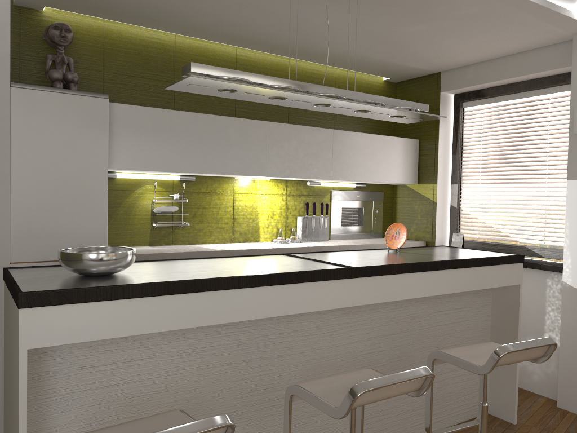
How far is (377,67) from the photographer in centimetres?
451

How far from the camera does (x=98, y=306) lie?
5.96 ft

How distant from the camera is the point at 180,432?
4.33 ft

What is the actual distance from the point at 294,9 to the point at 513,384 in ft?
9.32

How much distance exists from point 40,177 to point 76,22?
1.20m

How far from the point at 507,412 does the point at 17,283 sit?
3097mm

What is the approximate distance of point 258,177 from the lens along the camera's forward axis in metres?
4.13

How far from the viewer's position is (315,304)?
236 cm

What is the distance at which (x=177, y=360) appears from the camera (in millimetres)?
2211

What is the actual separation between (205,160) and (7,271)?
174 cm

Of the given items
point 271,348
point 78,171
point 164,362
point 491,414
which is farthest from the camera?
point 491,414

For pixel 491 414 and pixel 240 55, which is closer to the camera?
pixel 491 414

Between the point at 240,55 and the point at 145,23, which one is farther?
the point at 240,55

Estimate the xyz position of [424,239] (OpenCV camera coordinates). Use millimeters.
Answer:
(1306, 219, 4797)

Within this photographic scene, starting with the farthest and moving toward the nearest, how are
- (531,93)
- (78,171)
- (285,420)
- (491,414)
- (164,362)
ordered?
(531,93) → (491,414) → (78,171) → (164,362) → (285,420)

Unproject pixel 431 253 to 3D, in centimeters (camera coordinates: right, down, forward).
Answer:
(93, 24, 324)

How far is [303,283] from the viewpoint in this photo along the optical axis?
2318 mm

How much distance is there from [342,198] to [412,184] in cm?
70

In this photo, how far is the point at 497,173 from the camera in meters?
4.38

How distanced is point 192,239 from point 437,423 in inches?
86.2

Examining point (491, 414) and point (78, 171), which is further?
point (491, 414)

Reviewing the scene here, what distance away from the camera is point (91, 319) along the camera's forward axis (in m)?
1.80

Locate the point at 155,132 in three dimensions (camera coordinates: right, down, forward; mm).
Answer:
(-907, -574, 3403)
